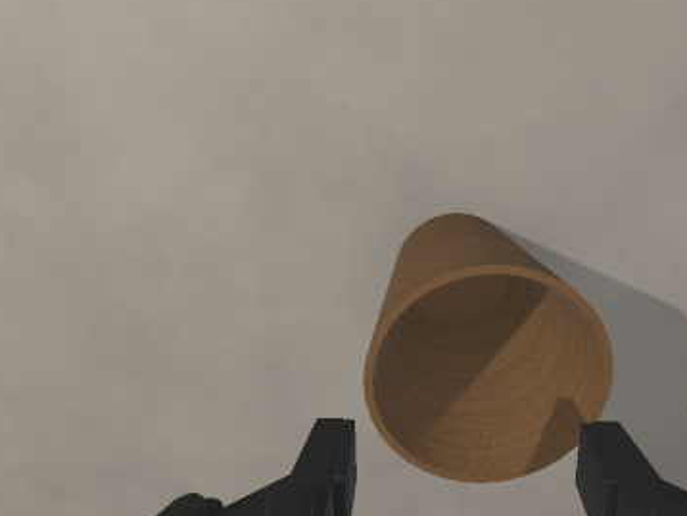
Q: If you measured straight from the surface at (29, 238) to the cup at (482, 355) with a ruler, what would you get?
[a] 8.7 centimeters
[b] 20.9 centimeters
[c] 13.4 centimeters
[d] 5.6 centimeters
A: [b] 20.9 centimeters
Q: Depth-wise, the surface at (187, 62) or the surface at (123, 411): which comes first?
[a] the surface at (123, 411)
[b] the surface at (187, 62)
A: [b] the surface at (187, 62)
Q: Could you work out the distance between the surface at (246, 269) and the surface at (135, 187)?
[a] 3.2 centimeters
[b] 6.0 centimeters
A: [b] 6.0 centimeters
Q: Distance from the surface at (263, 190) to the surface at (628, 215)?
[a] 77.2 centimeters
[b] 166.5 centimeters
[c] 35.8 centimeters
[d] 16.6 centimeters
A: [d] 16.6 centimeters
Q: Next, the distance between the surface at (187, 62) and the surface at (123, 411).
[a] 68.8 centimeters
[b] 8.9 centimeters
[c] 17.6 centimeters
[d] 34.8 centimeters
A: [c] 17.6 centimeters
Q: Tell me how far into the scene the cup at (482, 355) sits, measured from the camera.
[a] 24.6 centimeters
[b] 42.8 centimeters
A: [a] 24.6 centimeters
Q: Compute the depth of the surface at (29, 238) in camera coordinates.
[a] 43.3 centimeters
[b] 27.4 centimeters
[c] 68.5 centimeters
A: [b] 27.4 centimeters
